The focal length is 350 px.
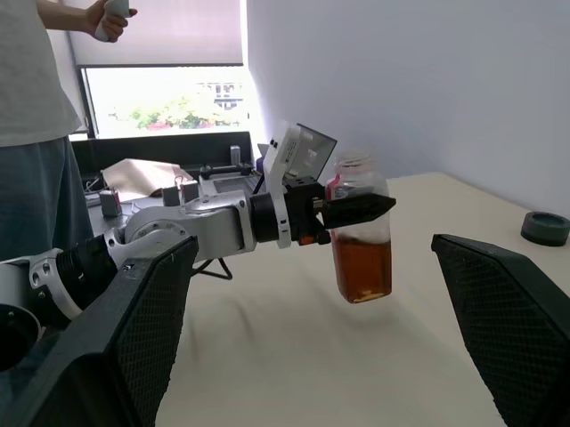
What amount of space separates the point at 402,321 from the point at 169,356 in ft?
1.17

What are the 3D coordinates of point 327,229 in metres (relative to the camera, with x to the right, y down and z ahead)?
(0.045, 0.013, 0.329)

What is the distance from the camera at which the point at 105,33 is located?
895 mm

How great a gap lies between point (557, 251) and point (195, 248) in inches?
23.89

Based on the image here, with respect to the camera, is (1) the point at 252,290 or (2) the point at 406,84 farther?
(2) the point at 406,84

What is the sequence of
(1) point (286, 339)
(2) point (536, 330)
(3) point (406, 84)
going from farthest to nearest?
1. (3) point (406, 84)
2. (1) point (286, 339)
3. (2) point (536, 330)

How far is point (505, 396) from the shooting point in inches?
2.80

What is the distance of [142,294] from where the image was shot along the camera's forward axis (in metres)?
0.07

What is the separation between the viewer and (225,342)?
363mm

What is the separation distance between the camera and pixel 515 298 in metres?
0.07

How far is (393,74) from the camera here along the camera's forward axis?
0.89 m

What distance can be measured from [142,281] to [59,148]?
0.96 meters

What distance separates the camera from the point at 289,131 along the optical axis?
28.3 cm

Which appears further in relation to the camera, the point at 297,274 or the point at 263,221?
the point at 297,274

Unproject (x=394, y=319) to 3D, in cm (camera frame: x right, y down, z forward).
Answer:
(12.8, 11.6, 38.7)

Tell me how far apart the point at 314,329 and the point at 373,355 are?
66 millimetres

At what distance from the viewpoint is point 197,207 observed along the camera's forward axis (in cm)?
31.2
